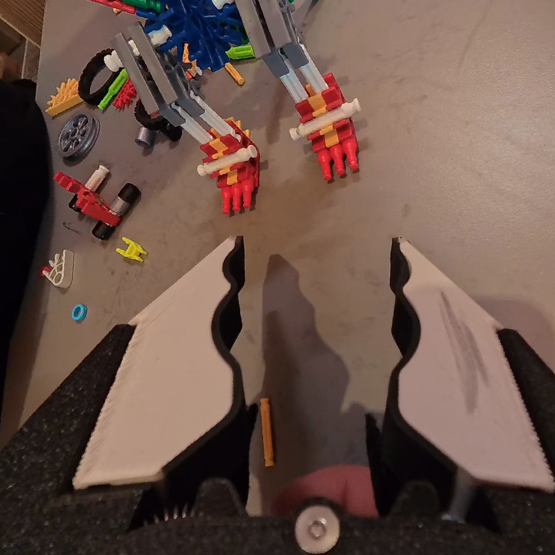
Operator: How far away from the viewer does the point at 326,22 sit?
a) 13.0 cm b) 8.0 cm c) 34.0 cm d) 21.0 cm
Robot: d) 21.0 cm
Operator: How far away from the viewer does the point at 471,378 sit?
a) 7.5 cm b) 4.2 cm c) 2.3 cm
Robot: a) 7.5 cm
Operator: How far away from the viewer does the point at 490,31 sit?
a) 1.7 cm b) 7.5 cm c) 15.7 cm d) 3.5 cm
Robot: c) 15.7 cm
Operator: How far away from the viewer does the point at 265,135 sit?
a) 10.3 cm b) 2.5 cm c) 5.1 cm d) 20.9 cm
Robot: d) 20.9 cm
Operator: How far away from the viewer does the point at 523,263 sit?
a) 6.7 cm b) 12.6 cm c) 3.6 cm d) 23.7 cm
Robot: b) 12.6 cm
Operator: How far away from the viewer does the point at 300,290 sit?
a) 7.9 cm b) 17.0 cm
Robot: b) 17.0 cm
